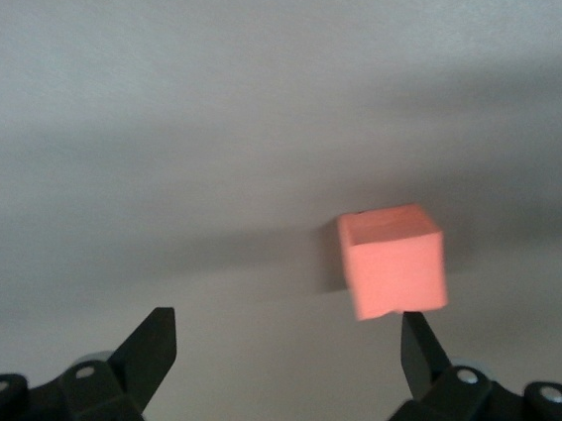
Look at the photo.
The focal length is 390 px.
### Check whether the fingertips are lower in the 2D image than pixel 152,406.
No.

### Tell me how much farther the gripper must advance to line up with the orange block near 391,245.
3.5 inches.

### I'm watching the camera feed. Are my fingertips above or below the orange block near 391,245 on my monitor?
Below.

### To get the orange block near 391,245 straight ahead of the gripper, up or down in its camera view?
Up.

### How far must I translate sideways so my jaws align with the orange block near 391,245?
2.4 inches to the right.

